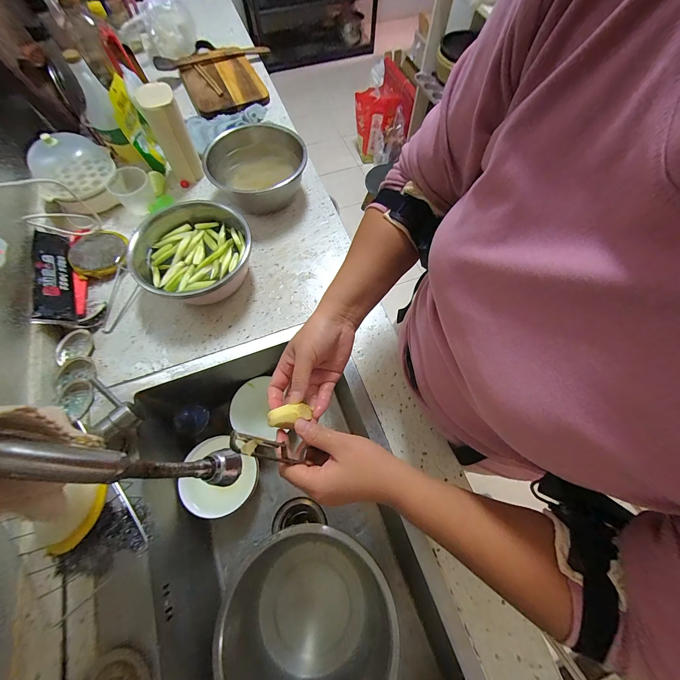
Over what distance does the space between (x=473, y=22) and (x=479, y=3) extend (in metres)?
0.37

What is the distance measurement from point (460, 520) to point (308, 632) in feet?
1.51

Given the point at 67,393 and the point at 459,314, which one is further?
the point at 67,393

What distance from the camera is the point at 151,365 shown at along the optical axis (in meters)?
0.53

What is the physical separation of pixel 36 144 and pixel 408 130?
5.185 ft

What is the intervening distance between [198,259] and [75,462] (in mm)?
432

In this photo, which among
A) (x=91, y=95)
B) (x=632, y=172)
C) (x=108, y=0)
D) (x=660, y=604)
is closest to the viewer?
(x=632, y=172)

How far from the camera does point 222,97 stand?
0.81 m

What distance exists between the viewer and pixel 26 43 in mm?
547

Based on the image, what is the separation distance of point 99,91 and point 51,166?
6.99 inches

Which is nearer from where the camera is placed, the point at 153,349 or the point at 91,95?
the point at 153,349

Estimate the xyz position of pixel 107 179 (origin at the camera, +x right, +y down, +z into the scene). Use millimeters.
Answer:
(-499, -345, 630)

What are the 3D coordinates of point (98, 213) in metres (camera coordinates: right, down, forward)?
(-0.534, -0.279, 0.649)

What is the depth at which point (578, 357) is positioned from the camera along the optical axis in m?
0.17

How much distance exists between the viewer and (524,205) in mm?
191

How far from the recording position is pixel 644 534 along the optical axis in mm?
205

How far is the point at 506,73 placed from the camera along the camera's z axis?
0.19 metres

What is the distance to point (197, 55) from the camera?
0.89 meters

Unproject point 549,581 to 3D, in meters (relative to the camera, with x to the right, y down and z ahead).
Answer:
(0.159, 0.184, 0.224)

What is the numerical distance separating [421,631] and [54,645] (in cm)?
55.5

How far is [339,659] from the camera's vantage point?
19.38 inches

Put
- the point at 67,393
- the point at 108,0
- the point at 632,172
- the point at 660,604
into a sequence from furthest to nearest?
1. the point at 108,0
2. the point at 67,393
3. the point at 660,604
4. the point at 632,172

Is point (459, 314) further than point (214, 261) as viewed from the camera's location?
No
